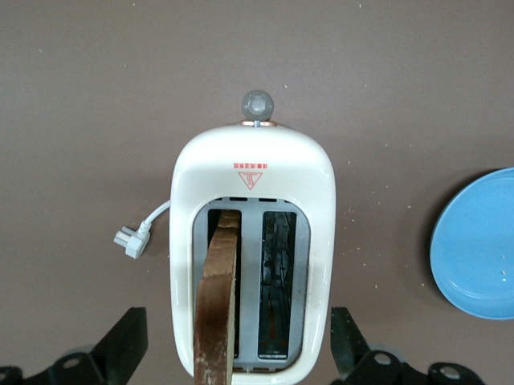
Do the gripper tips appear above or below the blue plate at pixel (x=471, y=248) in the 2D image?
below
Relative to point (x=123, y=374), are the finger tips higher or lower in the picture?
higher
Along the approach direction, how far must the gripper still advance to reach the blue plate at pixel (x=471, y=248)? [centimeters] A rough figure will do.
23
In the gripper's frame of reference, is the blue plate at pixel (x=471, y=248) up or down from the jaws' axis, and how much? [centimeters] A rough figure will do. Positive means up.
-3
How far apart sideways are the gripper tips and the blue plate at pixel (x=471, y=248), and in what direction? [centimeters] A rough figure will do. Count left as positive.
-28
